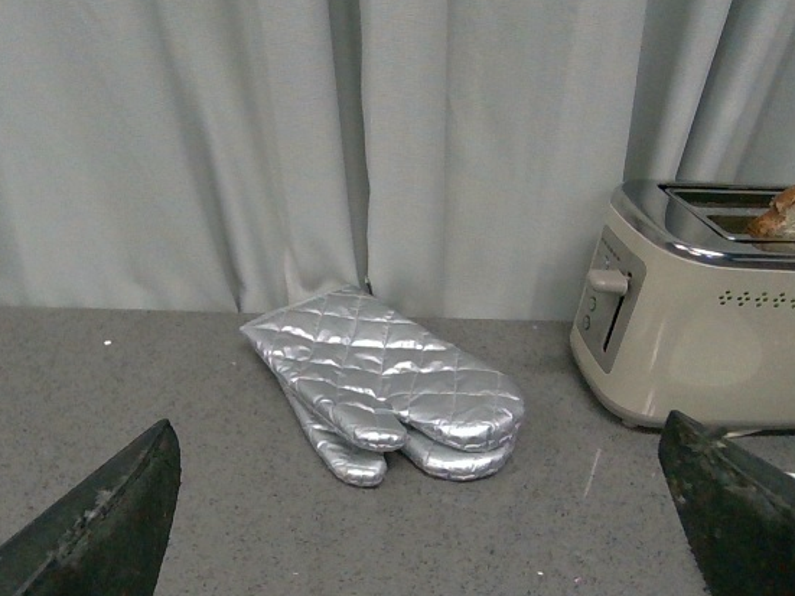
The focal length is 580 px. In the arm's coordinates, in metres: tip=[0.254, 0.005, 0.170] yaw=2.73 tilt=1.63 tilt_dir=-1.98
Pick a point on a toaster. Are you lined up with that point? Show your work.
Toaster: at (697, 319)
Going straight down, the gripper lands: below the picture
Offset right in the picture ≈ 0.257 m
Offset up in the picture ≈ 0.314 m
Picture right, in the arm's axes = (cos(yaw), sin(yaw)) = (cos(2.73), sin(2.73)) = (-0.916, 0.400)
Picture up, in the arm's axes = (-sin(yaw), cos(yaw)) = (-0.400, -0.916)
Move = offset right · picture right + offset up · picture up = 0.257 · (-0.916, 0.400) + 0.314 · (-0.400, -0.916) = (-0.361, -0.185) m
New position = tip + move = (0.254, 0.005) + (-0.361, -0.185) = (-0.107, -0.180) m
Length of the move = √((-0.361)² + (-0.185)²) = 0.406 m
Lined up (within 0.02 m)? 0.406 ≥ 0.02, so no
